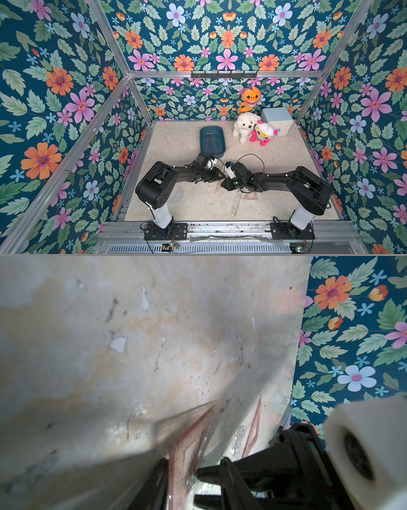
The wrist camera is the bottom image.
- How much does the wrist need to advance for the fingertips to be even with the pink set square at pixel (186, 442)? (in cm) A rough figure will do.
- 2 cm
